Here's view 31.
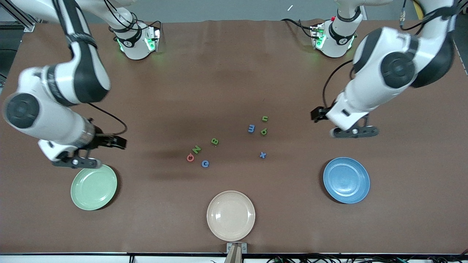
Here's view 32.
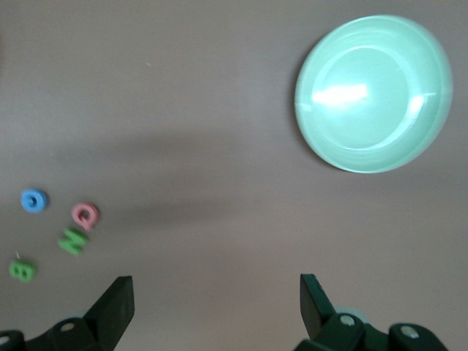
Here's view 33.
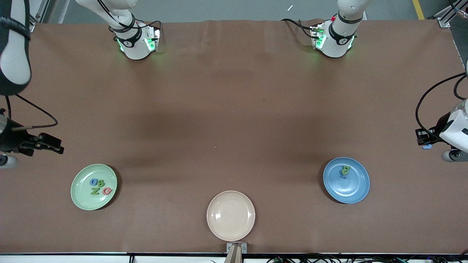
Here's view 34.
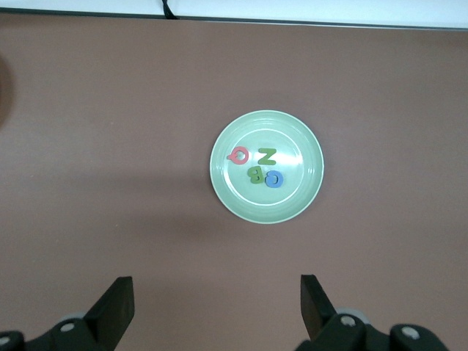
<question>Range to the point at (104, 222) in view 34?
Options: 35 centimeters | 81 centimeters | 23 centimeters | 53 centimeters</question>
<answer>53 centimeters</answer>
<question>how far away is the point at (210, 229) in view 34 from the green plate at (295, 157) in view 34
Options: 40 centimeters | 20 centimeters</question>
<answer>20 centimeters</answer>
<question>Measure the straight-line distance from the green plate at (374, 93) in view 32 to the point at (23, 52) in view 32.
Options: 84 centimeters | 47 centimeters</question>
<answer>47 centimeters</answer>
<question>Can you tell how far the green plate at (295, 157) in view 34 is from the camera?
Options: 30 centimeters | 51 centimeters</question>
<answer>51 centimeters</answer>
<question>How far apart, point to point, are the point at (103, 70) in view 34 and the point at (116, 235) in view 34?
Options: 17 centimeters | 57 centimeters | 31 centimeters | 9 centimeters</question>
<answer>31 centimeters</answer>
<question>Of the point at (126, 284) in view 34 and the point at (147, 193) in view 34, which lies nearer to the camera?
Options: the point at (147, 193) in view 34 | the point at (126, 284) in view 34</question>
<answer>the point at (126, 284) in view 34</answer>
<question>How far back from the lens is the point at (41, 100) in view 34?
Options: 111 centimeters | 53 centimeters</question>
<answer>53 centimeters</answer>
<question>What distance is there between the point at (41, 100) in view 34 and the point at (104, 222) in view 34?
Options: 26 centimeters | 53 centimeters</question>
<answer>26 centimeters</answer>
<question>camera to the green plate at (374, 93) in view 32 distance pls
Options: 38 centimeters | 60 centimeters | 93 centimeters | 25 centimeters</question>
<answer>38 centimeters</answer>
